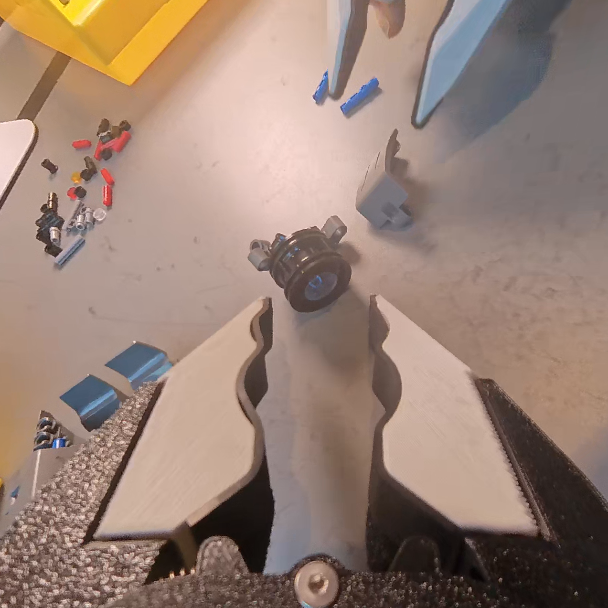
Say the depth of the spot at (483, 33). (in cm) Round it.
~15 cm.
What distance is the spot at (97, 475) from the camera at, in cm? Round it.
~7 cm.
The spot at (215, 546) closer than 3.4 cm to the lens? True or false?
False.
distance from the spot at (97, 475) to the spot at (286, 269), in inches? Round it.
~4 in.
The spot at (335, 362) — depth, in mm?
~165 mm.
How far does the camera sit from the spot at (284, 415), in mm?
~163 mm.
